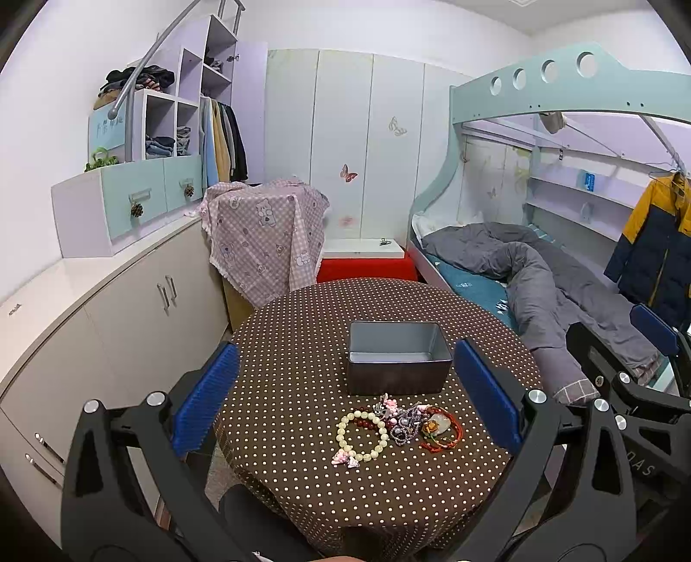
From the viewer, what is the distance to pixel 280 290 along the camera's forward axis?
50.97 inches

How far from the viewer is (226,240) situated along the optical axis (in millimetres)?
1218

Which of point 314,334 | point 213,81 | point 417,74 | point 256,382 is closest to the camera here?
point 256,382

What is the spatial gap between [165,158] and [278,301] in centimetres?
85.5

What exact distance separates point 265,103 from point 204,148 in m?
0.687

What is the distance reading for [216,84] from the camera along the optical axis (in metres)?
1.332

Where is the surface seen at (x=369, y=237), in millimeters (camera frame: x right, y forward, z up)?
(168, 2045, 223)

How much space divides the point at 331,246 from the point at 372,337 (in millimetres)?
1465

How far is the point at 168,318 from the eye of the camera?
80.8 cm

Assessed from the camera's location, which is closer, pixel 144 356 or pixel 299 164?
pixel 144 356

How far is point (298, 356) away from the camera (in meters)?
0.418

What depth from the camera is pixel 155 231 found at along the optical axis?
2.838 feet

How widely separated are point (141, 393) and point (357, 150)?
1.858 m

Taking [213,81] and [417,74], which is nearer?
[213,81]

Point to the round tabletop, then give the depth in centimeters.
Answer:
(302,346), 44.1 centimeters

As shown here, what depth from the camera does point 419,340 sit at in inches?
16.37

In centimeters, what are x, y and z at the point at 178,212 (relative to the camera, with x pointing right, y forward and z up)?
(-77.4, 103.0, 24.7)

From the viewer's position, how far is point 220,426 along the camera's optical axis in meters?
0.276
